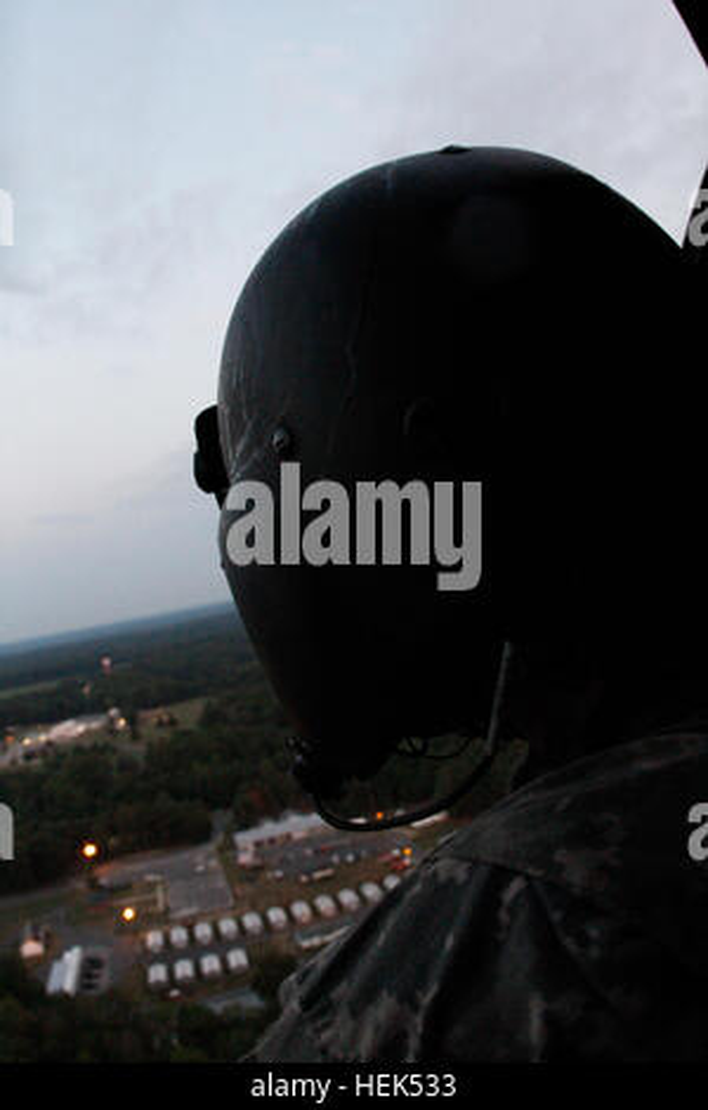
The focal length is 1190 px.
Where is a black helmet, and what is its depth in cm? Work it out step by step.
Location: (459, 397)
Endpoints: (364, 775), (520, 152)
Apparent span = sqrt((520 - 364)^2 + (775 - 152)^2) = 642 px
Physical span: about 30.0 cm
Depth = focal length * physical span / apparent span = 1190 * 30.0 / 642 = 55.6 cm
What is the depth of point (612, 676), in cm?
52.4
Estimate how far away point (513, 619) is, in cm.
54.5
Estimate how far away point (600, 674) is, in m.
0.525
